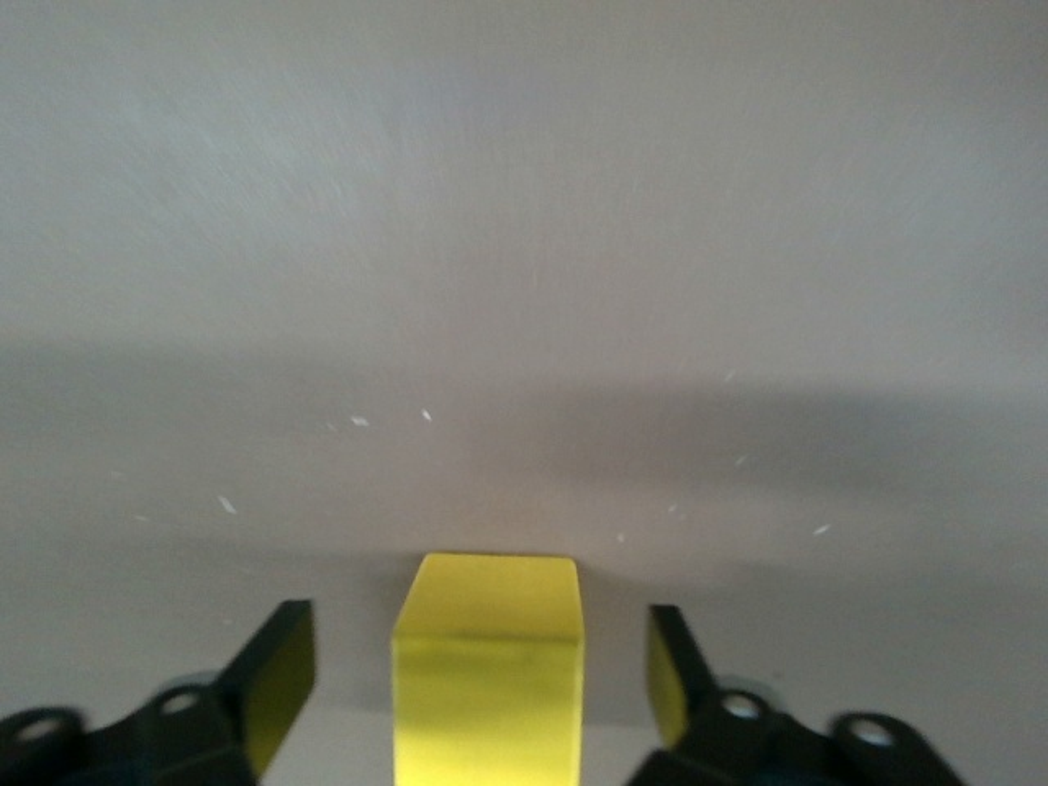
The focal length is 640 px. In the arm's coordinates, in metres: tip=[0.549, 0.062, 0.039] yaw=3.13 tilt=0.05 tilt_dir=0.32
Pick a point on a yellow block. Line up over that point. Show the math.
Yellow block: pixel (488, 662)
Going straight down, the gripper lands at: (486, 626)
Offset right in the image ≈ 0.001 m
Offset up in the image ≈ -0.005 m
Image right, in the arm's axes = (cos(yaw), sin(yaw)) = (cos(3.13), sin(3.13)) = (-1.000, 0.012)
Image up, in the arm's axes = (-sin(yaw), cos(yaw)) = (-0.012, -1.000)
Move = offset right × image right + offset up × image up = 0.001 × (-1.000, 0.012) + (-0.005) × (-0.012, -1.000) = (-0.001, 0.005) m
Goal = tip + move = (0.549, 0.062) + (-0.001, 0.005) = (0.548, 0.067) m
Length of the move = √((-0.001)² + 0.005²) = 0.005 m
Lined up before moving (within 0.02 m)? 0.005 < 0.02, so yes
